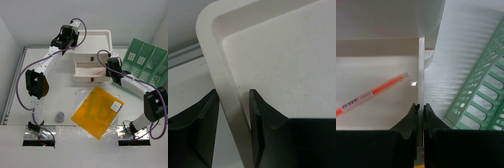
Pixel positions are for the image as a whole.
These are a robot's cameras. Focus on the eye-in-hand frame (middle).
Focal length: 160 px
**Distance the end effector must still advance to draw even with the drawer box at pixel (205, 24) (cm)? Just the number.**
4.0

**Which way is the drawer box at pixel (205, 24) from the gripper, left or right?**
left

